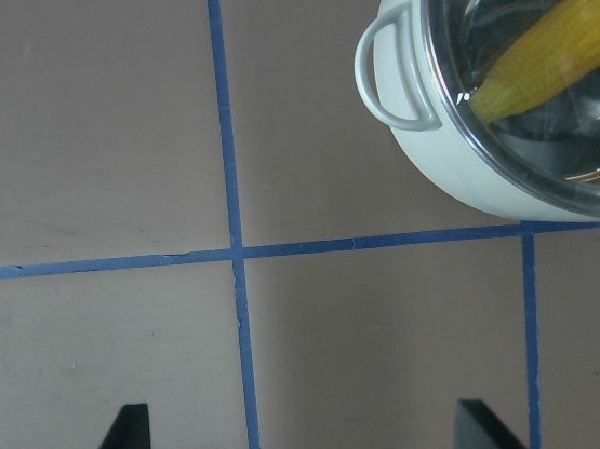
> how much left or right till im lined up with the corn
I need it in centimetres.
18.0 to the right
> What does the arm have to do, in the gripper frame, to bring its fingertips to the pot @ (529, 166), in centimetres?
13.9 to the right; 8.2 up; 12.9 forward
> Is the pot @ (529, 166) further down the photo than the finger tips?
no
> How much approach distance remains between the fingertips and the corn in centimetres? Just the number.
17.7
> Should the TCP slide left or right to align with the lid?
right
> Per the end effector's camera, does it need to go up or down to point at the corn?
up
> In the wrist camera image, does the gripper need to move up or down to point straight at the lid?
up
